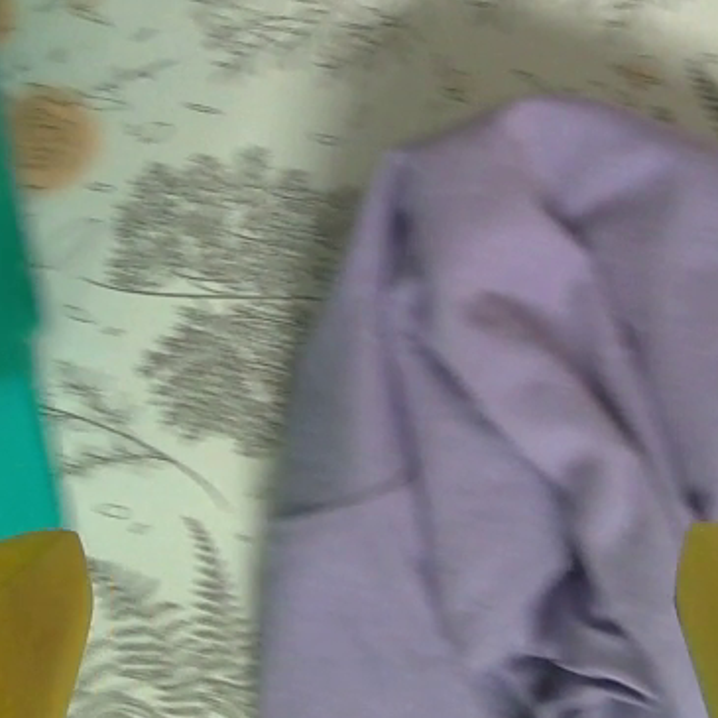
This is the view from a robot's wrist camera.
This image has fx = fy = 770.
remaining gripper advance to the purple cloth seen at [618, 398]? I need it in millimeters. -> Roughly 94 mm ahead of the tips.
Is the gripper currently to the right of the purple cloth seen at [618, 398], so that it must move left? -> No
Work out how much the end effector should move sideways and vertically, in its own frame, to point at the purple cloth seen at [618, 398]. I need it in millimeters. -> You'd move 62 mm to the right and 41 mm down.
